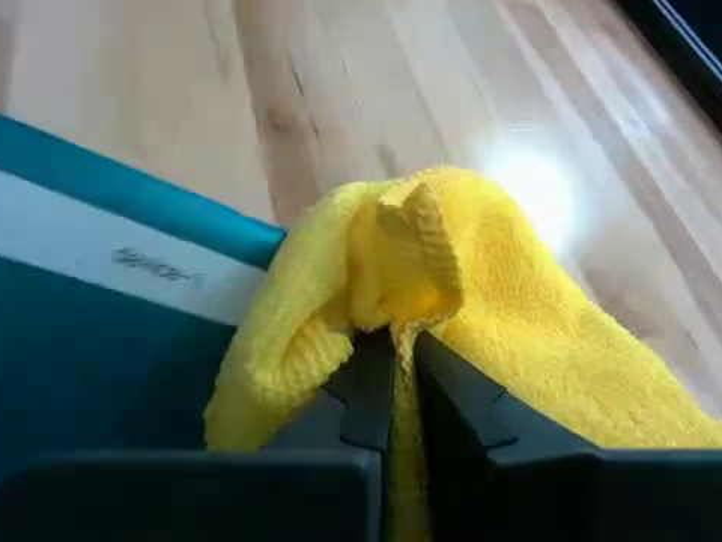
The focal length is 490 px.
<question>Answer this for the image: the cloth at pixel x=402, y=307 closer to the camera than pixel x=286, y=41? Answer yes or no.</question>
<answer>Yes</answer>
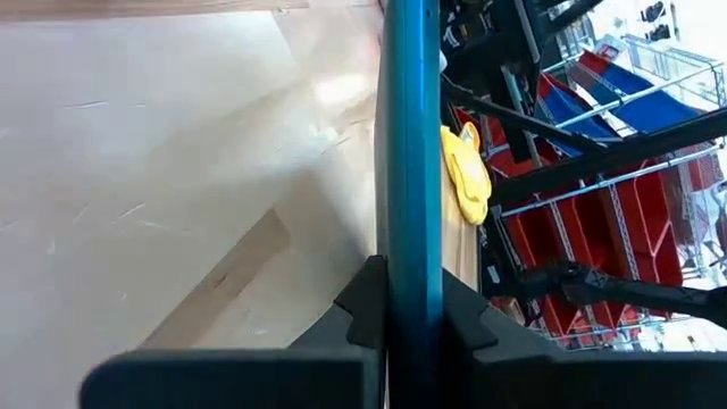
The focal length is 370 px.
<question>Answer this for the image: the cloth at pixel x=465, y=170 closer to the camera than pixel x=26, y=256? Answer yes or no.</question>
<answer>No</answer>
